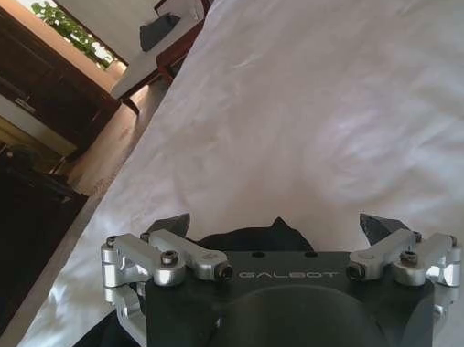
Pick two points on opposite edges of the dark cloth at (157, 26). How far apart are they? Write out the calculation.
True size ≈ 44.3 cm
Edge pixels: (140, 43), (172, 14)
Size in pixels = sqrt((172 - 140)^2 + (43 - 14)^2) = 43 px
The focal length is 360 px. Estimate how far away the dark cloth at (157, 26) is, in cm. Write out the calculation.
Distance = focal length * true size / size in pixels = 360 * 44.3 / 43 = 370.9 cm
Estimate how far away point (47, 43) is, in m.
4.415
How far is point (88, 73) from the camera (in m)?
4.758
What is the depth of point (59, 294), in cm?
59.7
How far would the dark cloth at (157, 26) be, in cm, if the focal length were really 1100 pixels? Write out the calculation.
Distance = focal length * true size / size in pixels = 1100 * 44.3 / 43 = 1133.3 cm
